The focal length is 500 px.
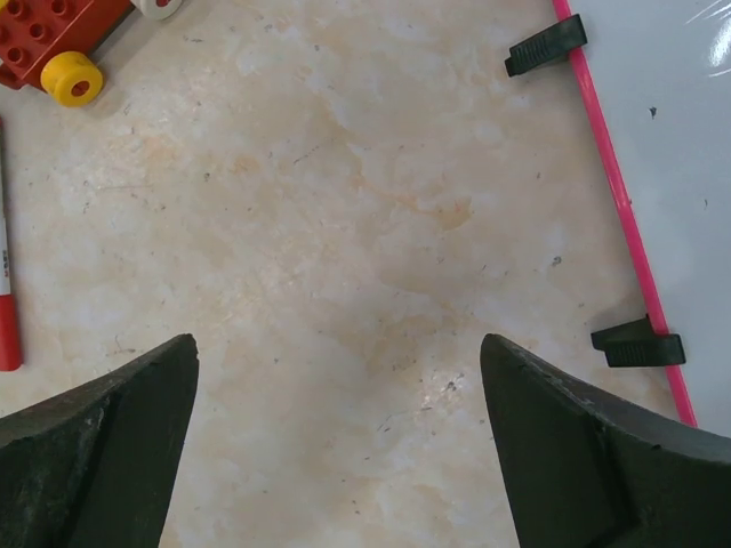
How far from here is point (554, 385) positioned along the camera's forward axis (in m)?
0.100

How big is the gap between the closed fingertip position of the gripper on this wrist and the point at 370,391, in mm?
119

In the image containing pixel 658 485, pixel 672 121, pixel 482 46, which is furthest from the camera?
pixel 482 46

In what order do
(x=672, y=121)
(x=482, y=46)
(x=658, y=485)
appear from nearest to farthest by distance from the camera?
(x=658, y=485), (x=672, y=121), (x=482, y=46)

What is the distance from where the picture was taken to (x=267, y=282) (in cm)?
26.2

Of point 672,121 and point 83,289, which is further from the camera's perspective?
point 83,289

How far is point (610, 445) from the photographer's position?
0.075m

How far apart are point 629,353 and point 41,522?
0.228 meters

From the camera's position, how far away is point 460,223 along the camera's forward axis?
256 mm

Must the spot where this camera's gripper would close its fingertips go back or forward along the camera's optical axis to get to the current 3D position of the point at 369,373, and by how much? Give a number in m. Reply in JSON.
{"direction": "forward", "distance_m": 0.111}

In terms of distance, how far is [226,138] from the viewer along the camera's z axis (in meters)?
0.261

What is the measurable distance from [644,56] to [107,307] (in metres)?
0.285

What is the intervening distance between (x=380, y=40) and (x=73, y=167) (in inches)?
7.09

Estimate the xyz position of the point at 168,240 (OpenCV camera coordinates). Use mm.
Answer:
(-107, -18, 264)

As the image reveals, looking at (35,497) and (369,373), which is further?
(369,373)

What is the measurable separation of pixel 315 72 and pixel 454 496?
234 mm

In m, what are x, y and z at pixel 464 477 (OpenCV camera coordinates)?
(0.052, 0.107, 0.259)

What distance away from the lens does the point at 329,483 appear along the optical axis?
0.861 ft

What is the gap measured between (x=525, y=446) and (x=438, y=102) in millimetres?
193

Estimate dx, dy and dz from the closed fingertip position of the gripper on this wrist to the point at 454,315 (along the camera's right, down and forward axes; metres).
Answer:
(0.053, 0.000, 0.108)

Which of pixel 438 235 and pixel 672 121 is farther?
pixel 438 235

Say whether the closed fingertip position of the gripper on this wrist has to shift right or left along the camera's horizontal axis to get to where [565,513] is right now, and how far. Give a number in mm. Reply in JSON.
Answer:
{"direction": "right", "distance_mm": 44}

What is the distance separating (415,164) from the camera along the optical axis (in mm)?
256

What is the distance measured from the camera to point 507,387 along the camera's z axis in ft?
0.400

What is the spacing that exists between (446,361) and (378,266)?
0.198ft

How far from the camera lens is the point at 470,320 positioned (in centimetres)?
25.7

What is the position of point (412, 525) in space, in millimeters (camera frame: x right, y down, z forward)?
(25, 134, 261)
